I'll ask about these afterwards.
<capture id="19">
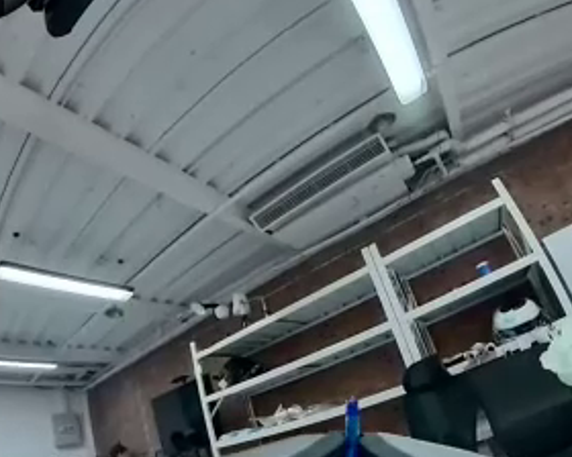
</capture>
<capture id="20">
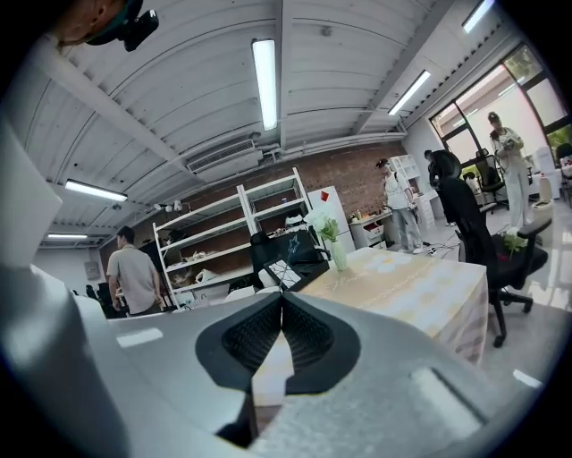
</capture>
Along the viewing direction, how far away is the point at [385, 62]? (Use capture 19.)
About 1.49 meters from the camera.
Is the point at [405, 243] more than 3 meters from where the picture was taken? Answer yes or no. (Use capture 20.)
no
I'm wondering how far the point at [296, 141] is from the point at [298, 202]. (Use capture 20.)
approx 1.63 meters
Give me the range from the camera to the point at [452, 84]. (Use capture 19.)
1.88 meters or so.
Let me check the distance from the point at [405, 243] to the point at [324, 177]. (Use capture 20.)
My estimate is 2.08 meters.
